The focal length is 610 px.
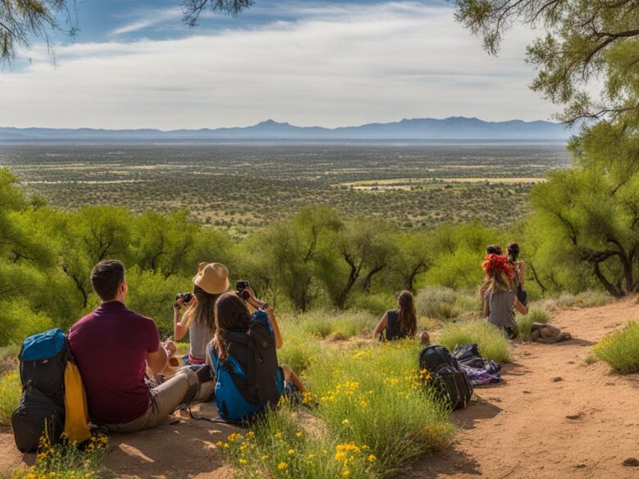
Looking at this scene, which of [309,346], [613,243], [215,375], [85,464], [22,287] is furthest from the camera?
[613,243]

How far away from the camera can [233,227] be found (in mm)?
70048

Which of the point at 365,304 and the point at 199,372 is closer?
the point at 199,372

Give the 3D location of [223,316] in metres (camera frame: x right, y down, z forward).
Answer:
(-0.87, 0.70, 5.54)

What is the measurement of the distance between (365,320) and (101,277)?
36.0ft

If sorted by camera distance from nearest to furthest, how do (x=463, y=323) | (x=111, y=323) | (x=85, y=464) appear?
1. (x=85, y=464)
2. (x=111, y=323)
3. (x=463, y=323)

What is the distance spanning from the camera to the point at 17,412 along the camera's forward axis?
481 centimetres

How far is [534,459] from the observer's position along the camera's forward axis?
15.7 feet

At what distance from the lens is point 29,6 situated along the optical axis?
6.39m

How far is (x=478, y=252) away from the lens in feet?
118

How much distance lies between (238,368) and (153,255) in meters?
27.5

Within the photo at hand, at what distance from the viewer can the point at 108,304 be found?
16.6ft

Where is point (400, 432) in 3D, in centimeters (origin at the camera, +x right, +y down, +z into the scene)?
(63, 152, 482)

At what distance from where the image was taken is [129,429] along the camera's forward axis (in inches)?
210

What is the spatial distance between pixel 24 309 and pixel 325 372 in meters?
14.8

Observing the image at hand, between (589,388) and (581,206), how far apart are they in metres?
19.1

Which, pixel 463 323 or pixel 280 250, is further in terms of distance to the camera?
pixel 280 250

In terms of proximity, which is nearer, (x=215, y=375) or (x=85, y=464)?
(x=85, y=464)

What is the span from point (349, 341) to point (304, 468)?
30.0ft

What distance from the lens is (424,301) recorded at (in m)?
19.1

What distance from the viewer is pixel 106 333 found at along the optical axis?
499 cm

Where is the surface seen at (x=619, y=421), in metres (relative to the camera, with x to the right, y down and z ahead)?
(2.67, 1.62, 5.47)

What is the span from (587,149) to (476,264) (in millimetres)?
19664
